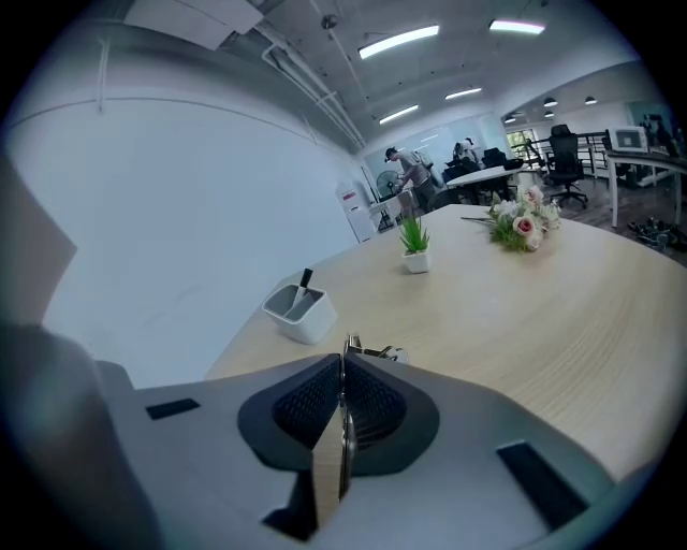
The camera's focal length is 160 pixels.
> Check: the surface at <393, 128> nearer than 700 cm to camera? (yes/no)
yes
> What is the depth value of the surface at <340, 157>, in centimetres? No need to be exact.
about 348 cm
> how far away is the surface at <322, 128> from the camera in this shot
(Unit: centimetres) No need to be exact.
about 294 cm
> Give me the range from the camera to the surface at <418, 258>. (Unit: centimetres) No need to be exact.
about 31 cm
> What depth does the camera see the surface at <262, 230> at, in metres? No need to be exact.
about 0.95 m
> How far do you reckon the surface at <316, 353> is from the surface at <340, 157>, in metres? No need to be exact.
about 4.40 m
